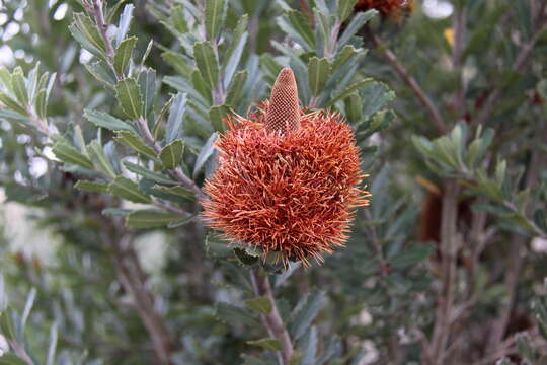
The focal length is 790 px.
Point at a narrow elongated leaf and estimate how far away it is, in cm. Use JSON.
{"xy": [150, 219], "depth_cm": 45.0}
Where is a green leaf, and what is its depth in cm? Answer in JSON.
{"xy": [235, 50], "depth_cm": 45.7}
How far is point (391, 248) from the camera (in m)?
0.58
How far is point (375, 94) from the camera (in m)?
0.48
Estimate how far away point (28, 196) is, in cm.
58.9
